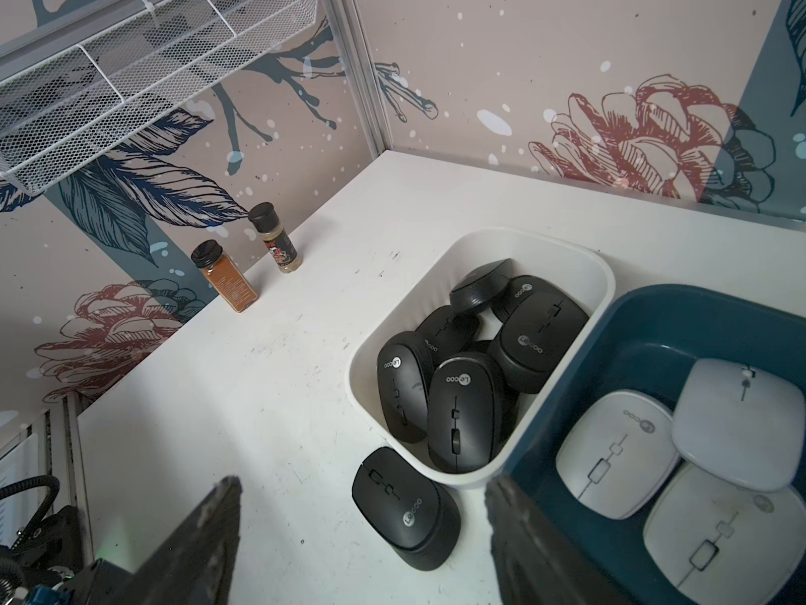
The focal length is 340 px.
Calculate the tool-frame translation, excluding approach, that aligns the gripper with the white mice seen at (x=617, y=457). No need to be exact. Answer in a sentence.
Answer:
To line the gripper up with the white mice seen at (x=617, y=457) in its own frame, it should move 18 cm right and 12 cm down.
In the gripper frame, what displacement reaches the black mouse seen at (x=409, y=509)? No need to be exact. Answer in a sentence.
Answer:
Measured from the fingertips in the gripper's own frame, the black mouse seen at (x=409, y=509) lies 3 cm right, 17 cm down and 11 cm forward.
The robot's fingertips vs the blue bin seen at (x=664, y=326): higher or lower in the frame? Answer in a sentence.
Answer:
In the frame, the robot's fingertips appear lower than the blue bin seen at (x=664, y=326).
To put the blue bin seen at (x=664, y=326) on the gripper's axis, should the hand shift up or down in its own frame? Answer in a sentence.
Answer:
In the tool frame, pointing straight at the blue bin seen at (x=664, y=326) requires the gripper to move down.
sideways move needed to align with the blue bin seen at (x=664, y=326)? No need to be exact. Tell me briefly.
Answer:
For the blue bin: 25 cm right.
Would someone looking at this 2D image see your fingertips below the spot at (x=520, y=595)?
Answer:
No.
